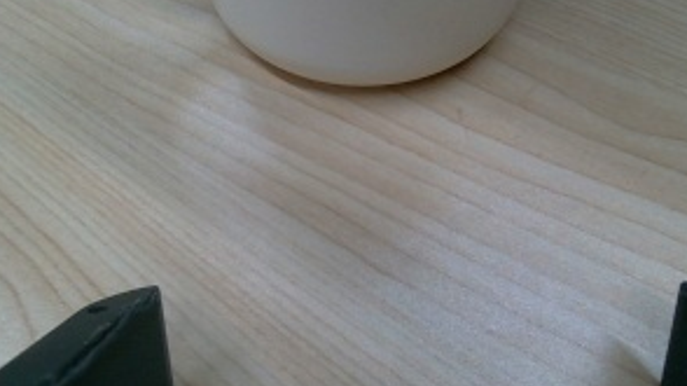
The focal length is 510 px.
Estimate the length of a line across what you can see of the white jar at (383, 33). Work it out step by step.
Real size ≈ 6.5 cm
Opposite edges: (234, 33), (494, 33)
Apparent size = 494 − 234 = 260 px
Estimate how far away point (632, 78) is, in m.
0.132
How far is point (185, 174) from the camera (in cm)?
11.8
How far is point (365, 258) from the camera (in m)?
0.108
